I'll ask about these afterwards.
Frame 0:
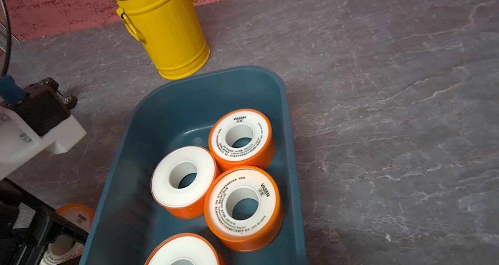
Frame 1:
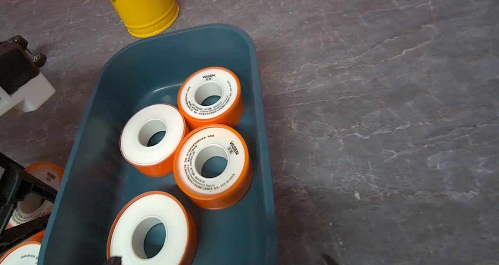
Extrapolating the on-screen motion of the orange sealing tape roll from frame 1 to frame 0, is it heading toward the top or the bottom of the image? The bottom.
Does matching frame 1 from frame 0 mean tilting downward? Yes.
